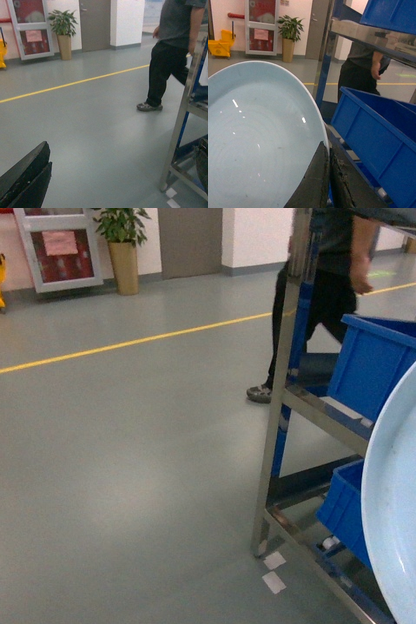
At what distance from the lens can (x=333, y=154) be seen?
0.08m

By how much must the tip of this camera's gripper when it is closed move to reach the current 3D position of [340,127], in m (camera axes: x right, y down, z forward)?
(0.106, 0.071, 0.600)

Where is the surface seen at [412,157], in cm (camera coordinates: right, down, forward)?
(25.2, 13.4, 43.2)

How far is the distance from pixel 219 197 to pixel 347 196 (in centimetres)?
11.3

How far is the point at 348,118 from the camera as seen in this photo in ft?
2.18

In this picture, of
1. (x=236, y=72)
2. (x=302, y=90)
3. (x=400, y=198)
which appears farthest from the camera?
(x=400, y=198)

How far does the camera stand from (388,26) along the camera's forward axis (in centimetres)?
49.5

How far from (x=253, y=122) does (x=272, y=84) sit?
38 mm

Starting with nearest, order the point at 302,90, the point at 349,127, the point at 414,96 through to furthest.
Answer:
1. the point at 302,90
2. the point at 349,127
3. the point at 414,96

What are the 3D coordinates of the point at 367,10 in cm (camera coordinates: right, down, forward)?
(18.3, -31.0, 57.8)

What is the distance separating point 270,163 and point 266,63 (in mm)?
79

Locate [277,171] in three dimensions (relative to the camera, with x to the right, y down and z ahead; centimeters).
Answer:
(-2.5, 4.9, 12.3)

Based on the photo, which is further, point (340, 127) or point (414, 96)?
point (414, 96)

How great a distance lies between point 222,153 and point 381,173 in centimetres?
47.7

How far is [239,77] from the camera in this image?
0.16 meters

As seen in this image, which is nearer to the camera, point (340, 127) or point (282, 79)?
point (282, 79)

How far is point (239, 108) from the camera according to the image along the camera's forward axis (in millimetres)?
158

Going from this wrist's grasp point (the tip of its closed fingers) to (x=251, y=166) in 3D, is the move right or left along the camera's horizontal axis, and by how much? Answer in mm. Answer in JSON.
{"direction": "left", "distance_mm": 55}

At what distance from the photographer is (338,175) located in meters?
0.07

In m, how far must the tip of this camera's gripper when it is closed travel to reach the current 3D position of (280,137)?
0.05

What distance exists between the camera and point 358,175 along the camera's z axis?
73 mm

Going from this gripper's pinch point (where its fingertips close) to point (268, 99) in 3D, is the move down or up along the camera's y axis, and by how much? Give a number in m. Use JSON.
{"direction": "up", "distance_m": 0.029}

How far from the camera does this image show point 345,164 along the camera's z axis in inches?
3.07

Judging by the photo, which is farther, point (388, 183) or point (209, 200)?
point (388, 183)

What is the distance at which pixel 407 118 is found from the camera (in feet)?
2.64

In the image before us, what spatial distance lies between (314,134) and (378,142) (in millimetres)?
464

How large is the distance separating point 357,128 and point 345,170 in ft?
1.84
